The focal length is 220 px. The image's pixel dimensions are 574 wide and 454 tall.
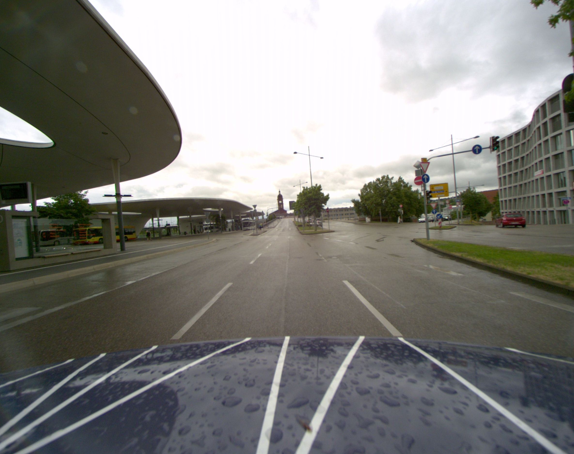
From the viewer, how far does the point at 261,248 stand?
51.1 ft

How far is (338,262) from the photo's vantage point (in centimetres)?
924

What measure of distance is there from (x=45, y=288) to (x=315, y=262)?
9.04m

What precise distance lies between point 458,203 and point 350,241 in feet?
86.9

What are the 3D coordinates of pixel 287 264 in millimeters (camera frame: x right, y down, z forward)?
(9, 1558, 9100)

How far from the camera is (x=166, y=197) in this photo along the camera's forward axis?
42.6m

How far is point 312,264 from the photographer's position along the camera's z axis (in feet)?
29.5

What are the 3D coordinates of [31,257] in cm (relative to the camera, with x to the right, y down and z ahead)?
(-1165, 137, 1011)

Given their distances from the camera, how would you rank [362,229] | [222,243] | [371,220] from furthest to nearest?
[371,220], [362,229], [222,243]

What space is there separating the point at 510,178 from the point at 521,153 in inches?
320

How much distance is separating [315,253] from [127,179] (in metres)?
23.6

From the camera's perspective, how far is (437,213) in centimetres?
2571

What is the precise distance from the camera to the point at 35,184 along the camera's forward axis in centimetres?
2186

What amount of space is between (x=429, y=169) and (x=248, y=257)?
12236mm

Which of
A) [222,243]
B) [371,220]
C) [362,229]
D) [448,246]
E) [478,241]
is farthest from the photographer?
[371,220]

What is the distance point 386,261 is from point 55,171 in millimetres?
26107

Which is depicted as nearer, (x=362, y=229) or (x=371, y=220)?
(x=362, y=229)

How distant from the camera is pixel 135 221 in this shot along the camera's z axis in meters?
69.5

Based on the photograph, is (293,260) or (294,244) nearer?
(293,260)

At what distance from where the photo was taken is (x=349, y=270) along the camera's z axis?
7.73 m

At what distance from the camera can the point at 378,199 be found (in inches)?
2098

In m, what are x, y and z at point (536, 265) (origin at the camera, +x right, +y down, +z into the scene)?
(7.66, 1.17, 6.75)
